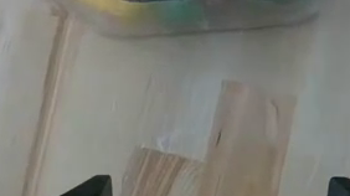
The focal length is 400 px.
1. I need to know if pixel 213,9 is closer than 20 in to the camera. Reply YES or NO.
YES
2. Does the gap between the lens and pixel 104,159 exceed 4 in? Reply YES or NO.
YES
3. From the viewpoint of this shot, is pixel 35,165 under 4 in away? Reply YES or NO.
NO
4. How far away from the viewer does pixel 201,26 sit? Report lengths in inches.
Pixel 201,26 sits about 9.3 in away.
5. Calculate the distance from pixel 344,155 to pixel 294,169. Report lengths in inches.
Close to 1.1 in.
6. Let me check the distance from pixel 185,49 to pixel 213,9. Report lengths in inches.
Approximately 1.1 in.
